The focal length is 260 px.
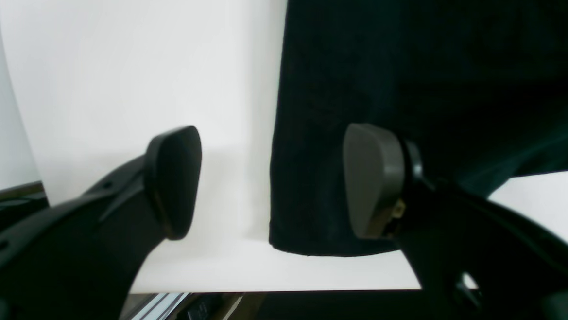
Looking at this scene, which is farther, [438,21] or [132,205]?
[438,21]

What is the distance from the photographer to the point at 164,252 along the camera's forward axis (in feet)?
0.92

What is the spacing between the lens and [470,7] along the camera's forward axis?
0.16m

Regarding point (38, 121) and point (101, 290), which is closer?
point (101, 290)

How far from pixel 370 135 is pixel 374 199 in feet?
0.07

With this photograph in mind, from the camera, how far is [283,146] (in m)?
0.20

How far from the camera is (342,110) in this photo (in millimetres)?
188

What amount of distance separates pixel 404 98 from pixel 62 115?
0.34 meters

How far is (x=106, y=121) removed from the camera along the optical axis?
0.27 metres

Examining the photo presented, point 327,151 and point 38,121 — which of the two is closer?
point 327,151

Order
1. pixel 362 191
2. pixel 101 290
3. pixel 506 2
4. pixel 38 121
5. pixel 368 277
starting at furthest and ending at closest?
pixel 38 121, pixel 368 277, pixel 506 2, pixel 362 191, pixel 101 290

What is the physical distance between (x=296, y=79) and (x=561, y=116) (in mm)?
159

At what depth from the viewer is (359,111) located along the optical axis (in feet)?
0.61

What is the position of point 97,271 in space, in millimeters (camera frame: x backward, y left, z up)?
(-63, 45, -27)

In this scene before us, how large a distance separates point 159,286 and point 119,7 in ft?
0.94

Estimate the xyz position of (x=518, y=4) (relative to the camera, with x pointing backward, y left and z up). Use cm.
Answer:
(-15.1, -13.5, 9.0)

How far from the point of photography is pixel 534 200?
170 millimetres

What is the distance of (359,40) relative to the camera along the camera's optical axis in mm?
175

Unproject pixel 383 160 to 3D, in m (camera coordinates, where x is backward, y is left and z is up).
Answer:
(-0.076, -0.028, 0.000)

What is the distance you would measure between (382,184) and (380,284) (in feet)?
0.57

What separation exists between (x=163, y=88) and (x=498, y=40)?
0.835 ft

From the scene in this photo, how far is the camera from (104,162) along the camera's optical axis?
0.28 metres

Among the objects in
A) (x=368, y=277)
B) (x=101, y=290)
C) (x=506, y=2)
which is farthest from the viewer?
(x=368, y=277)
